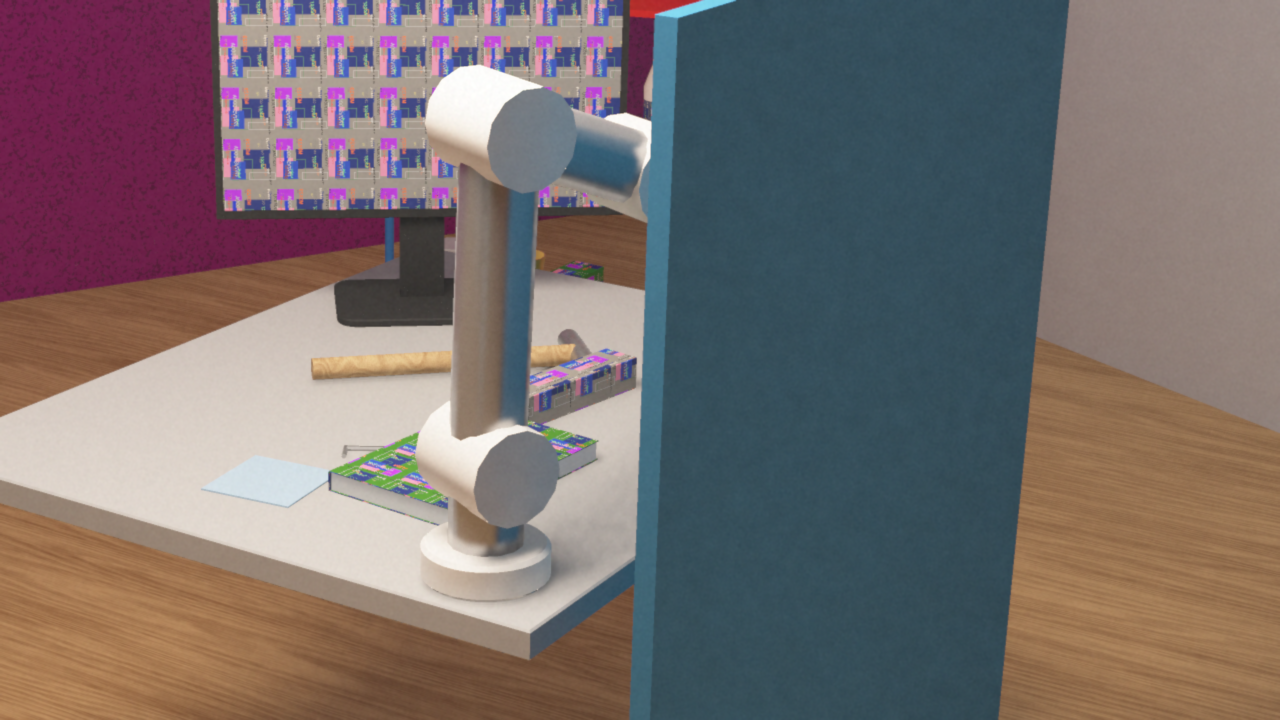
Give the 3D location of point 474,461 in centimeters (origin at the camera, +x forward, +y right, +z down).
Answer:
(193.0, -14.6, 8.9)

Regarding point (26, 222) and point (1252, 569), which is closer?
point (1252, 569)

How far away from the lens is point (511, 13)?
2672 mm

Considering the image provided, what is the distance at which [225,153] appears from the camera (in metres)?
2.672

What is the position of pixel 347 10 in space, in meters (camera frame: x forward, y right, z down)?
(2.639, -0.352, -0.421)

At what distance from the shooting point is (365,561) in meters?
2.048

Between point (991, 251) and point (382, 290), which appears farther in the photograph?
point (382, 290)

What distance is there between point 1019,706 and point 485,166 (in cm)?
177.2

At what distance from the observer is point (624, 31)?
2.703 m

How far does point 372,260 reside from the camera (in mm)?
5390

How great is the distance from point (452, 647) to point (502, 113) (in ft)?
5.734

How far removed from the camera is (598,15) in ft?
8.828

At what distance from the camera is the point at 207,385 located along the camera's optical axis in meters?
2.480

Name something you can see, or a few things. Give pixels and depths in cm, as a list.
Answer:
- tile [269,481]: 221.7 cm
- box [580,384]: 243.5 cm

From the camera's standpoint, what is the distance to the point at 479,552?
1.982 meters

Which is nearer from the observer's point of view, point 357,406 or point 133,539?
point 133,539

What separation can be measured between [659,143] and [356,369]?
88.2 cm

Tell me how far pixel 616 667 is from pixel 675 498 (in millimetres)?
1605
